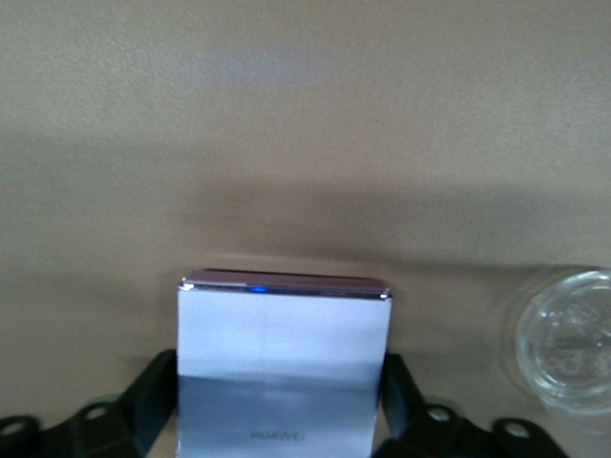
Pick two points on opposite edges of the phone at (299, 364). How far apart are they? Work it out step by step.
Physical size ~ 7.3 cm
Edges: (179, 364), (381, 364)
Size in pixels = 381 - 179 = 202 px
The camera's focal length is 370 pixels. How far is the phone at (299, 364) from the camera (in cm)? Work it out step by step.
Depth = focal length * physical size / size in pixels = 370 * 7.3 / 202 = 13.4 cm
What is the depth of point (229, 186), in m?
0.135
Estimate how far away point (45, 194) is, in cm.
13.4
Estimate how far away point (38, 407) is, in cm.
15.2
